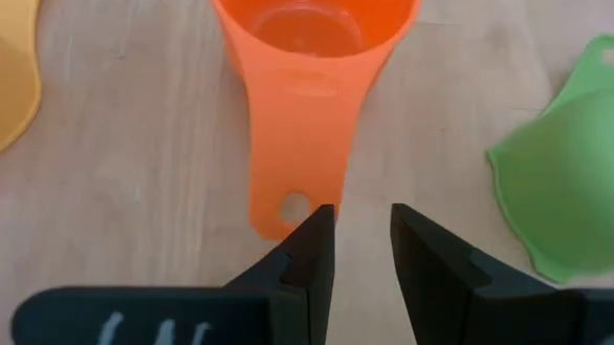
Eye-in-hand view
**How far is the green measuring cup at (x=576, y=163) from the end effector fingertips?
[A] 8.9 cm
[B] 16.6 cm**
[A]

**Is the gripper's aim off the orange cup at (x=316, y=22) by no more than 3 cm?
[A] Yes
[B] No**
[B]

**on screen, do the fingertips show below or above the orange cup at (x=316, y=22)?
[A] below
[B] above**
[A]

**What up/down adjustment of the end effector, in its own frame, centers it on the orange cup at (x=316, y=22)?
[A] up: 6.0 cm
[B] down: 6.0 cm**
[A]

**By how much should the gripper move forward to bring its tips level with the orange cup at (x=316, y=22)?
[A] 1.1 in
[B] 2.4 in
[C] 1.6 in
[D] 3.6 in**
[D]

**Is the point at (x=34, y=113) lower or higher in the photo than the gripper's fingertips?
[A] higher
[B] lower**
[A]

